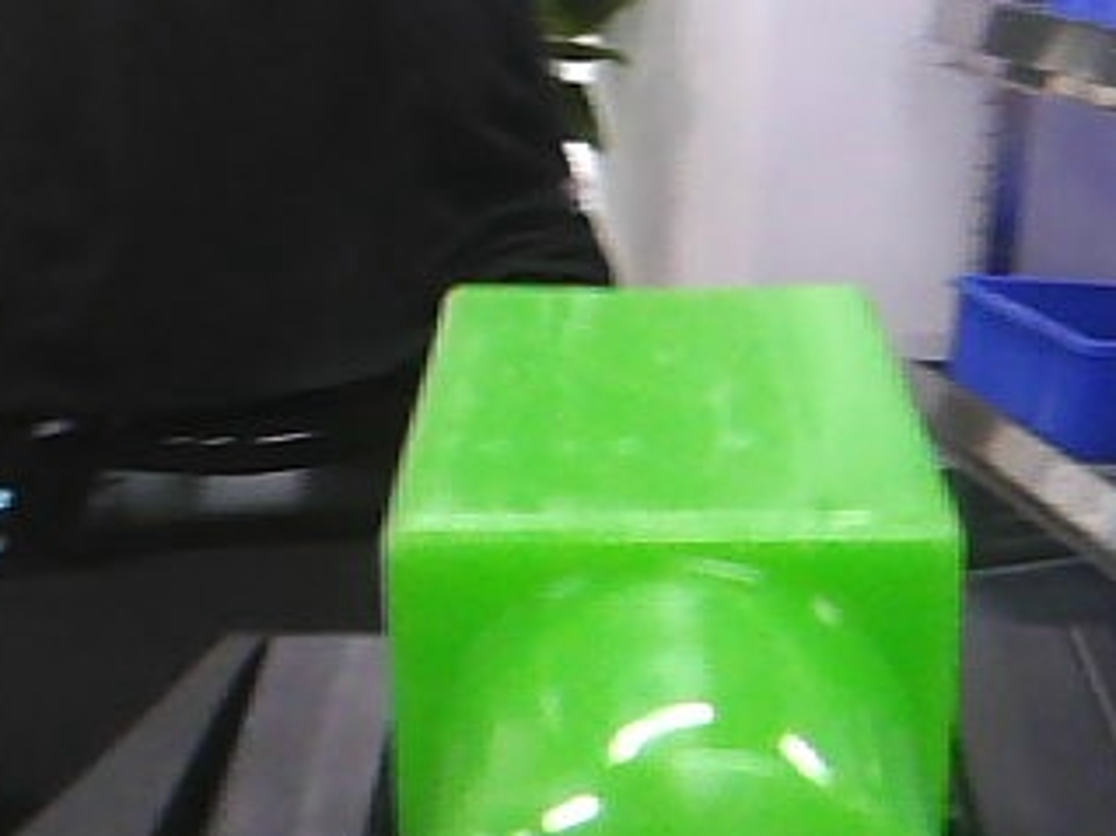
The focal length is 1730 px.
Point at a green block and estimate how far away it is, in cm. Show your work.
Position in the image: (676, 505)
Edges: (394, 729), (957, 725)
Size in the image = sqrt((957 - 394)^2 + (729 - 725)^2) = 563 px
Real size ≈ 2.8 cm
Depth = focal length * real size / size in the image = 1730 * 2.8 / 563 = 8.6 cm
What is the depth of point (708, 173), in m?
2.57
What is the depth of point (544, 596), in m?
0.09
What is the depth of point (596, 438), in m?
0.09
